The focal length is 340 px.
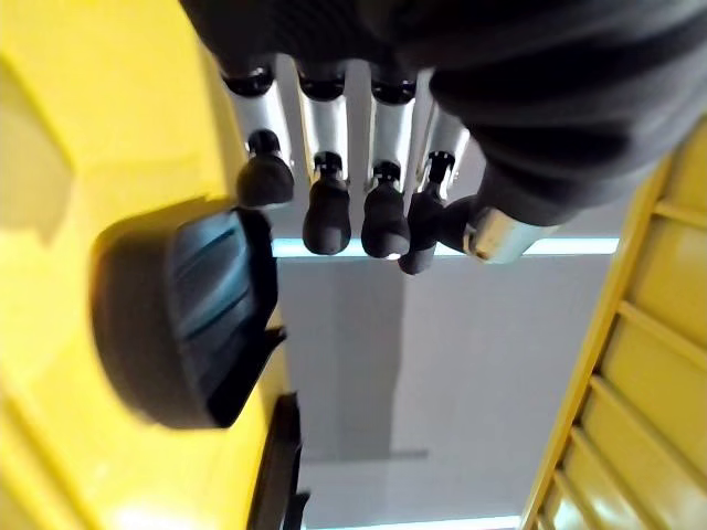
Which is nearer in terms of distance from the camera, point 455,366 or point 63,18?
point 63,18

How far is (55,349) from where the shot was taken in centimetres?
14.7

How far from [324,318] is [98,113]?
78.5 centimetres

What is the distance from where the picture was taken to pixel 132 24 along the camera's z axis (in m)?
0.201

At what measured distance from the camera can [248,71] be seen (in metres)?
0.104

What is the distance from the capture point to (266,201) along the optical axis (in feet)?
0.449

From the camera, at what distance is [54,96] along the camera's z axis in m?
0.145

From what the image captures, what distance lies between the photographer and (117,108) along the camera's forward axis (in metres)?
0.189

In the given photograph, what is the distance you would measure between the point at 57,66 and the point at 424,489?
53.77 inches

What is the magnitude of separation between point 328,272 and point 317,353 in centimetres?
24.9

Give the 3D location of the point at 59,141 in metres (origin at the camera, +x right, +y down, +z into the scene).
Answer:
(-0.130, -0.062, 0.148)

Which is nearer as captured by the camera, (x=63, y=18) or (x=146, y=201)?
(x=63, y=18)

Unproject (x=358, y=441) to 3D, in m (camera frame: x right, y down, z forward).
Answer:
(-0.006, 0.498, 1.098)

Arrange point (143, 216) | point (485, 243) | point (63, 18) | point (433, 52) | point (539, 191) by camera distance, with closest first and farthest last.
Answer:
point (433, 52) → point (539, 191) → point (485, 243) → point (63, 18) → point (143, 216)

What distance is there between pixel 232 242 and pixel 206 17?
0.953 feet

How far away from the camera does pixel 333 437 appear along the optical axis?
1092 mm

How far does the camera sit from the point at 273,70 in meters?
0.118

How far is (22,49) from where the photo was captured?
12.8 cm

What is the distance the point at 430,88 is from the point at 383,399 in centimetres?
104.8

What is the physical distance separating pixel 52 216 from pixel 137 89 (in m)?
0.110

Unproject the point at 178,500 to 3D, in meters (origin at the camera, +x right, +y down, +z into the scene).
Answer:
(-0.134, 0.159, 0.254)

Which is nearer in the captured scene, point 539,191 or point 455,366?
point 539,191

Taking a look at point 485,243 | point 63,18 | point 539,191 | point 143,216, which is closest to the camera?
point 539,191
